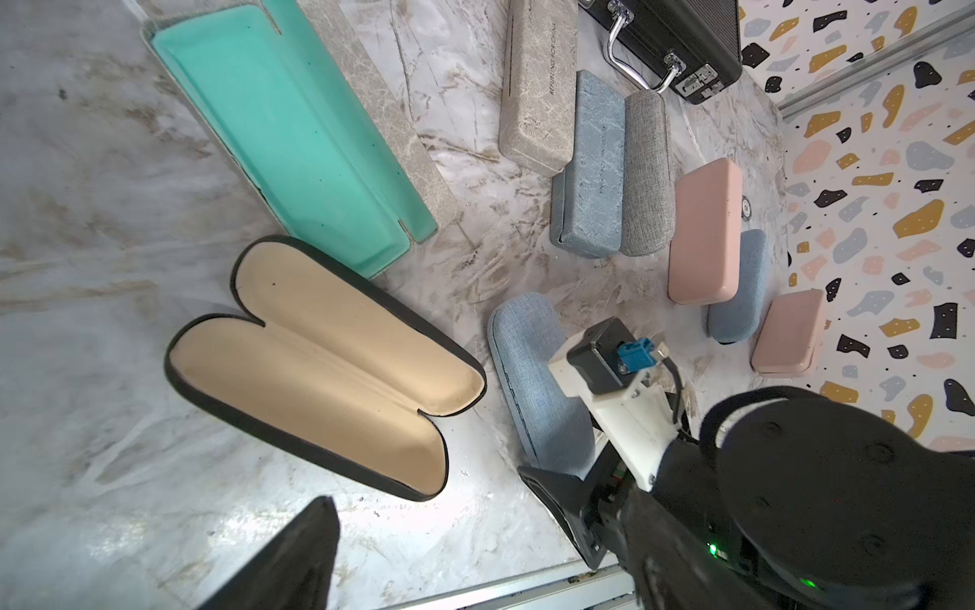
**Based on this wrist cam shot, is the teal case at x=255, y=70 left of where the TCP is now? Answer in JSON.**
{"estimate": true}

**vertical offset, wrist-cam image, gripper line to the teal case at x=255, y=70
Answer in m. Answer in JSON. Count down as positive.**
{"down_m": -0.119}

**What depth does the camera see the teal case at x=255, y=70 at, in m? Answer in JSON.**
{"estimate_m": 0.208}

